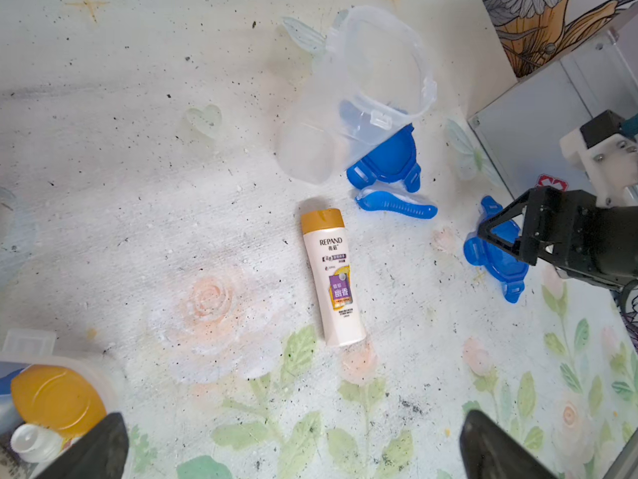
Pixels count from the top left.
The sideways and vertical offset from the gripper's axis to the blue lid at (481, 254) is 22.8 cm to the right and 11.4 cm down.
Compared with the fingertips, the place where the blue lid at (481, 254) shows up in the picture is higher.
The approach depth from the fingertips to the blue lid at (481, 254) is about 30.5 cm.
